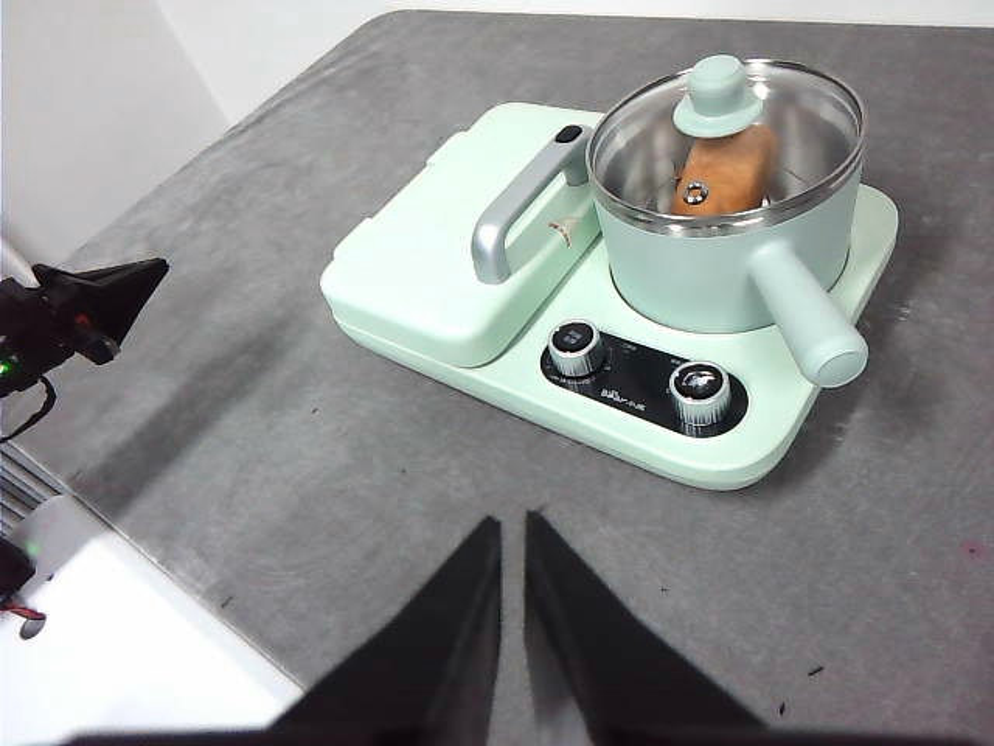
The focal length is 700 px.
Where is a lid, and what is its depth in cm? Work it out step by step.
Location: (724, 122)
Edge pixels: (589, 145), (862, 145)
Apparent size = 862 − 589 = 273 px
Actual size ≈ 15.2 cm
Depth = focal length × actual size ÷ apparent size = 700 × 15.2 ÷ 273 = 39.0 cm
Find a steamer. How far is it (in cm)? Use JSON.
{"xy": [732, 249], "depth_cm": 38.1}
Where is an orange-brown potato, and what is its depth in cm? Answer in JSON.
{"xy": [727, 167], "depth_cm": 40.4}
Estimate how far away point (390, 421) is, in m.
0.533
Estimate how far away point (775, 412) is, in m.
0.390
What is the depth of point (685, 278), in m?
0.406
